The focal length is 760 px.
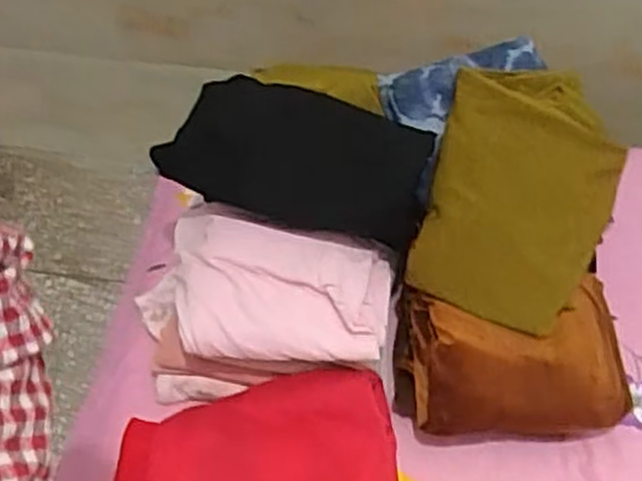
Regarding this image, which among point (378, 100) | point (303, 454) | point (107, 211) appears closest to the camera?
point (303, 454)

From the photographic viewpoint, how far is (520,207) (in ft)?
2.40

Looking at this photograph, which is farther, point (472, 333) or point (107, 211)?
point (107, 211)

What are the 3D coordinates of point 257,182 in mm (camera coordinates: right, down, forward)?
(-65, -59, 783)

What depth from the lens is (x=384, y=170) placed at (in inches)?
29.68

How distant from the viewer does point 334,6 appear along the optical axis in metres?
1.33

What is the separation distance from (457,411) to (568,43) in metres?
0.79

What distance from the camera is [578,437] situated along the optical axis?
0.79 m

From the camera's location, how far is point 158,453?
28.09 inches

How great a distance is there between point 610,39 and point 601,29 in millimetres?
29

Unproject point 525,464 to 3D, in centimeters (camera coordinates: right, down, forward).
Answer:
(21.2, 23.3, 78.1)

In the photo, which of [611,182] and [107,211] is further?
[107,211]

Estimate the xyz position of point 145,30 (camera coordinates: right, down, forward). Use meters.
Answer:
(-0.314, -0.378, 1.384)

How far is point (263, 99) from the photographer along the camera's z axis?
782 mm

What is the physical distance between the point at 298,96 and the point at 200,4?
61.9 centimetres

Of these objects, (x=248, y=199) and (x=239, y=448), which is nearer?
(x=239, y=448)

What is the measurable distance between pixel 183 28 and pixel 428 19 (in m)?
0.43

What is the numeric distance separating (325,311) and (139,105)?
3.172 ft

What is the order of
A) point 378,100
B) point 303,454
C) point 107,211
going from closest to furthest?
1. point 303,454
2. point 378,100
3. point 107,211

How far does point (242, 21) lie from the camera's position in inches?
51.89

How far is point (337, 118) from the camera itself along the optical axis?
30.20 inches

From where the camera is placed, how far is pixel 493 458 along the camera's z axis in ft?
2.59

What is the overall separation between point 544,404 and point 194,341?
35.2 cm
